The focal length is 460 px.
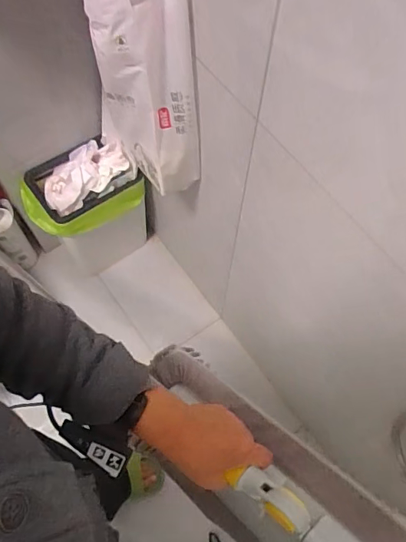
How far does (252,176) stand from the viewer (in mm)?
750

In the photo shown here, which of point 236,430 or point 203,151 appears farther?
point 203,151

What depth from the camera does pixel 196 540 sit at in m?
1.09

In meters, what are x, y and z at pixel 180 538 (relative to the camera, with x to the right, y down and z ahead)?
(-0.057, 0.676, 1.097)

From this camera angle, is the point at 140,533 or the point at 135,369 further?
the point at 140,533

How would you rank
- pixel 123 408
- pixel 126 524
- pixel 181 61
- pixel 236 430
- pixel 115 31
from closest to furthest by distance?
pixel 123 408 < pixel 236 430 < pixel 115 31 < pixel 181 61 < pixel 126 524

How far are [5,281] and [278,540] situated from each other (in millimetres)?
360

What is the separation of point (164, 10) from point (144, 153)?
25.2 cm

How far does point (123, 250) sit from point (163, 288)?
0.675 feet

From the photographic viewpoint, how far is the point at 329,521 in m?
0.42

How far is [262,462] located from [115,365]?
170 millimetres

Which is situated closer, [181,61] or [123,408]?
[123,408]

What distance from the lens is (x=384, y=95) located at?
0.53 metres

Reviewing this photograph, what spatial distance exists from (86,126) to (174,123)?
17.64 inches

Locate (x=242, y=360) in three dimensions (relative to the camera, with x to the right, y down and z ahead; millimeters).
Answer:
(103, 239, 1190)

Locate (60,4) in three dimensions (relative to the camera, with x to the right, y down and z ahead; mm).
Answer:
(-249, -456, 845)

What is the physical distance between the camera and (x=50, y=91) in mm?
1070

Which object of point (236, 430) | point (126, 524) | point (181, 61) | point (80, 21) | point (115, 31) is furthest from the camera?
point (126, 524)

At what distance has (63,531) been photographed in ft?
0.77

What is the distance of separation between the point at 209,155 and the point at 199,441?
0.61 m

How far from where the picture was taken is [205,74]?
70.2cm

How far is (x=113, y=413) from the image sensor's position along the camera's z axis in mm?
397

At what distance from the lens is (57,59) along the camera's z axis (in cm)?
98.6
